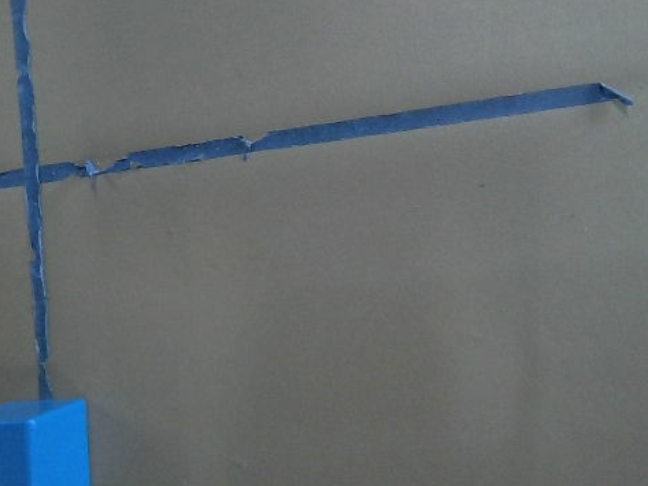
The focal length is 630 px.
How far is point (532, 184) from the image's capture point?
0.312 metres

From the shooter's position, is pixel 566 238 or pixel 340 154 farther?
pixel 340 154

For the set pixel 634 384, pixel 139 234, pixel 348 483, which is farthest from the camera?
pixel 139 234

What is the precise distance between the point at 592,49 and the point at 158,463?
0.308 meters

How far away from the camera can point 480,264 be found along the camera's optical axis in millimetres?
315

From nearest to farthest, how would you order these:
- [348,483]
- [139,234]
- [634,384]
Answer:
[634,384], [348,483], [139,234]

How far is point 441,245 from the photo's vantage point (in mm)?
318

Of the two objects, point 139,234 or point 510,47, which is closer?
point 510,47

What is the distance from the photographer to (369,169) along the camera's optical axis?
0.326m

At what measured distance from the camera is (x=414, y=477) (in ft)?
1.041

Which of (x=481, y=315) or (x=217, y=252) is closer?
(x=481, y=315)

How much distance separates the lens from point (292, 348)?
0.330 metres

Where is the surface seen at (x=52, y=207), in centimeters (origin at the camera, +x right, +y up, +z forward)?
(-15.3, 2.0, 35.6)

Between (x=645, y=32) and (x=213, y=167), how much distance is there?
22.8cm

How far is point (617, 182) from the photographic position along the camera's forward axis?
305 millimetres

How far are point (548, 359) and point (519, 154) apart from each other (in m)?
0.101

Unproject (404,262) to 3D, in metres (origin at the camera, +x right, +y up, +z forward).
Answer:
(0.041, -0.010, 0.321)

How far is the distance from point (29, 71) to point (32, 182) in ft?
0.212

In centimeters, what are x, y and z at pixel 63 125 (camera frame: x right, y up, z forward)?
(-14.7, 6.7, 35.7)

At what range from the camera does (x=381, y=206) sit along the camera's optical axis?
0.324 meters

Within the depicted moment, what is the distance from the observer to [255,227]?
335 millimetres

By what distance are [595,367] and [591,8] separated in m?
0.175

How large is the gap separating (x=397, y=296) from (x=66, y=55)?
0.231 meters
